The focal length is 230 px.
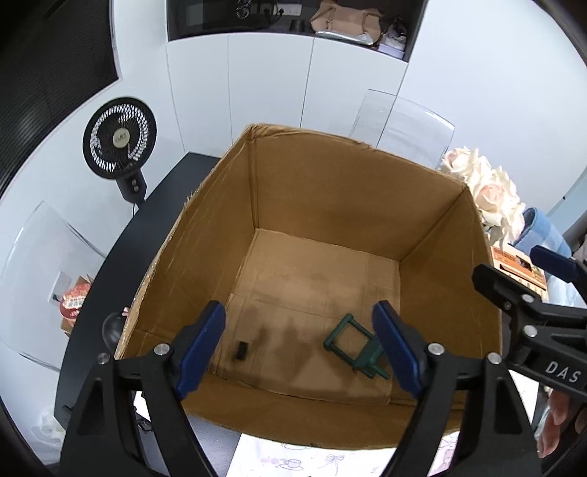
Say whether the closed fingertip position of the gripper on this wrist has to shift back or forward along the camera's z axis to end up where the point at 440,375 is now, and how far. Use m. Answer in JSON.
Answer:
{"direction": "back", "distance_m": 0.074}

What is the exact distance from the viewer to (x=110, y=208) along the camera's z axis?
2.947ft

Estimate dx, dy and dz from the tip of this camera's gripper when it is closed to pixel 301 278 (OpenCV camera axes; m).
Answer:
(0.004, 0.023, 0.232)

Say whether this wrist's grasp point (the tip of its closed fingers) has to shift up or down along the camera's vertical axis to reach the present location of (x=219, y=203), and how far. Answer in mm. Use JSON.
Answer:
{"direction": "up", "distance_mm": 77}

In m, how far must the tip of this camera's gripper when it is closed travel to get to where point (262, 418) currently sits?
0.09

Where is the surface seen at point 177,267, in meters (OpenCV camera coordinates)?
(-0.106, 0.022, 0.176)

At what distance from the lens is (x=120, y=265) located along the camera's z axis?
13.62 inches

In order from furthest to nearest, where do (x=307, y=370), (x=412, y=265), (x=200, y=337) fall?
(x=412, y=265), (x=307, y=370), (x=200, y=337)

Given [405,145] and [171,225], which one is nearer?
[171,225]

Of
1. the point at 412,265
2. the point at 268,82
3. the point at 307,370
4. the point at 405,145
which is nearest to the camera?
the point at 307,370

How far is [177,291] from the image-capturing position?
0.597ft

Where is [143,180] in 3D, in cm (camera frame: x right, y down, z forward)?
(-50.8, -20.2, 59.0)

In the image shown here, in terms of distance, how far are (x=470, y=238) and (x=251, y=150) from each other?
0.939 ft

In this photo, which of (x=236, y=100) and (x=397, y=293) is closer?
(x=397, y=293)

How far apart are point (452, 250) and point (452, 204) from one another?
0.06m

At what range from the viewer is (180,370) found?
6.3 cm

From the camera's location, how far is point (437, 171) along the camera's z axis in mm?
229

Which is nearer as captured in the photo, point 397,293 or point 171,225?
point 397,293

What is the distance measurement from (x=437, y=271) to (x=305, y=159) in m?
0.23

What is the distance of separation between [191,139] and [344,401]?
63.76 inches

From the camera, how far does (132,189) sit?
55.7 centimetres

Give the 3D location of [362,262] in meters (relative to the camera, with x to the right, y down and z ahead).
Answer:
(0.113, 0.035, 0.389)

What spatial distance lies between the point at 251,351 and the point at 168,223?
0.993 ft

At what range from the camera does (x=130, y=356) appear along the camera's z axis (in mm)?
105

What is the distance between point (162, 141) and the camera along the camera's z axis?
4.224 ft

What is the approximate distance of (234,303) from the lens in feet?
1.07

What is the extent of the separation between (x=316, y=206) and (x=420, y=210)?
0.496ft
